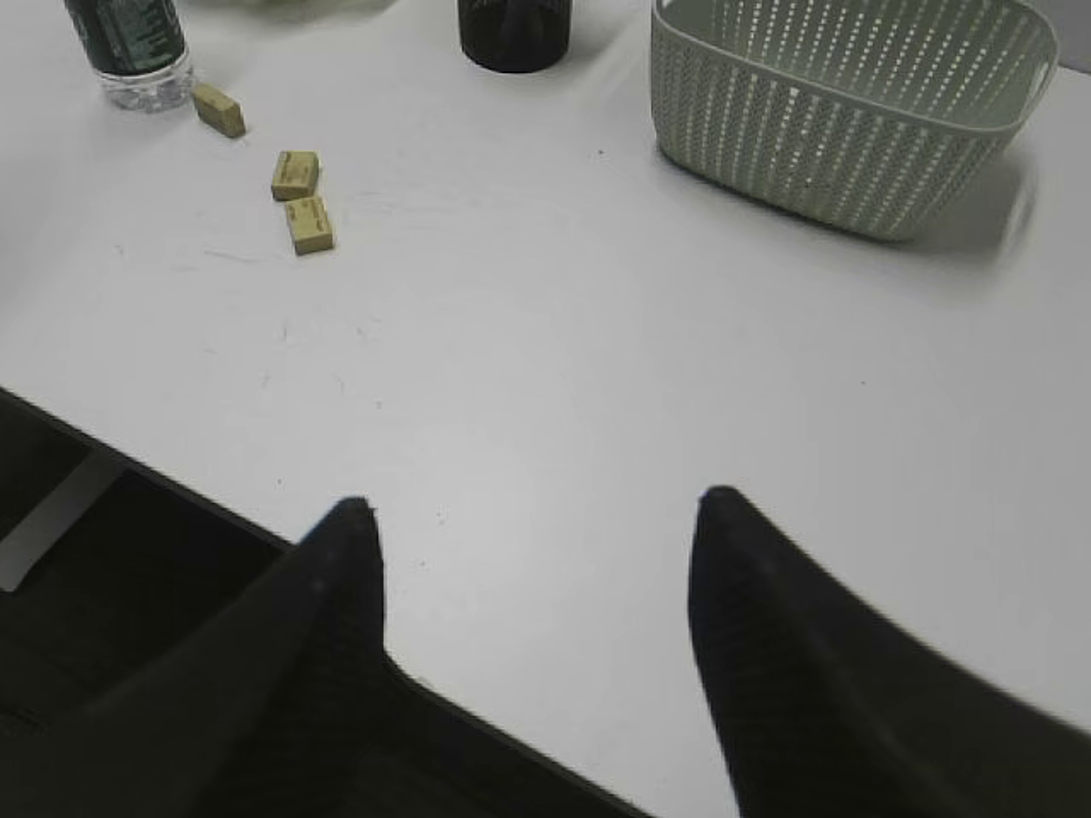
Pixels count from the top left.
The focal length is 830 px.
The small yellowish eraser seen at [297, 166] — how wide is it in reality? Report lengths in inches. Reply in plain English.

The real width of the small yellowish eraser seen at [297, 166] is roughly 0.9 in.

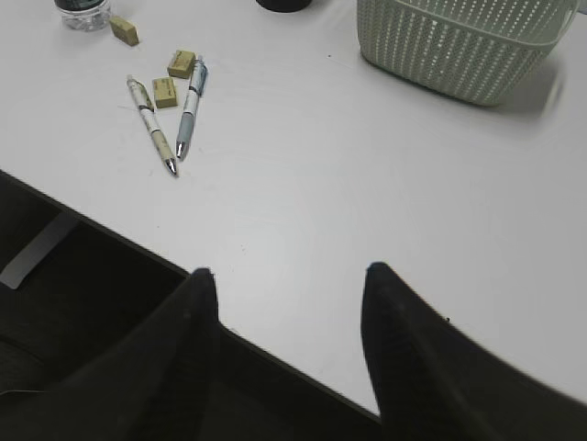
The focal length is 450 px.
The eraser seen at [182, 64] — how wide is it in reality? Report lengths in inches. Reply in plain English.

The real width of the eraser seen at [182, 64] is roughly 1.0 in.

